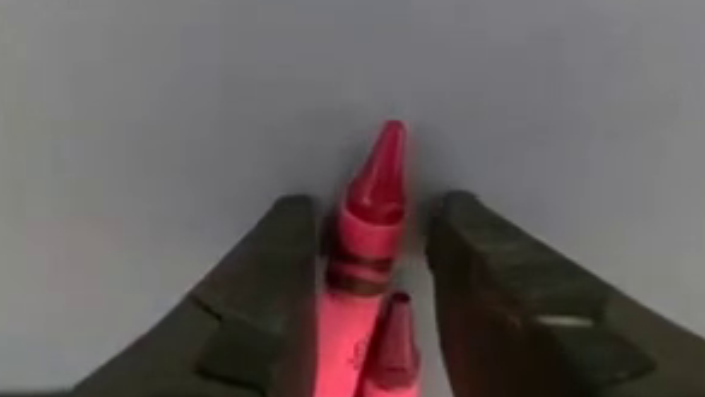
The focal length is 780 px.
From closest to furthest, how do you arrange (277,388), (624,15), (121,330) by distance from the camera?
(277,388) → (624,15) → (121,330)

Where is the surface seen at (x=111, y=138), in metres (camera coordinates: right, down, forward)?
(-0.030, -0.008, 0.096)

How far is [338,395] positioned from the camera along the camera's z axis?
110 mm

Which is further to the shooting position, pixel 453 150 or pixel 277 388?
pixel 453 150

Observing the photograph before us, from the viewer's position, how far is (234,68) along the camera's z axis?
92 mm

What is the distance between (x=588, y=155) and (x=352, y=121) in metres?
0.030

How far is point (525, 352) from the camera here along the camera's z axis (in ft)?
0.246

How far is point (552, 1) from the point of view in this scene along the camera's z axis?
0.295 ft

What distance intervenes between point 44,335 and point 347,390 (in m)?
0.044

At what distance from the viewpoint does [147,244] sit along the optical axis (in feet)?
0.344

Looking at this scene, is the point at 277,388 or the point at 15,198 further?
the point at 15,198

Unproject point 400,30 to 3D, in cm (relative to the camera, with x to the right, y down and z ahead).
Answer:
(0.6, -2.0, 9.1)

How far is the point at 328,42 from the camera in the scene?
91 mm

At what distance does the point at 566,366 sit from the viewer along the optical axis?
2.63 inches

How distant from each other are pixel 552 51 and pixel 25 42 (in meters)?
0.062

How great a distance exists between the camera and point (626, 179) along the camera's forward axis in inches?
4.05

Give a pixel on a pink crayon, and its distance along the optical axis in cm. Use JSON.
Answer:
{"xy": [364, 229], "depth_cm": 10.0}

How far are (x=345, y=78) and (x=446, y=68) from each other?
12 millimetres
